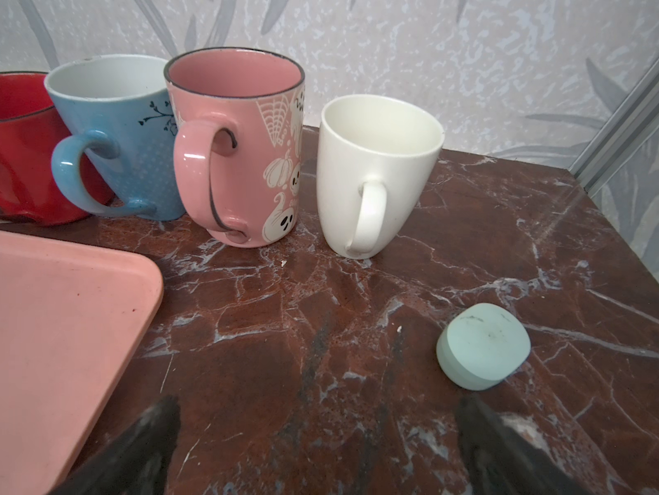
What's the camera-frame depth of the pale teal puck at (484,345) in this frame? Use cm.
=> 17.6cm
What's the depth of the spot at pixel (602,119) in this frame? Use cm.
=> 38.6cm
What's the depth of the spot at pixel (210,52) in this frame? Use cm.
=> 19.2cm
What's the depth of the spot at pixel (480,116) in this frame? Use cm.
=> 40.2cm
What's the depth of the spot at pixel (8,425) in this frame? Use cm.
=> 13.3cm
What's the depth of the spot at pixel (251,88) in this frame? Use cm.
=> 20.8cm
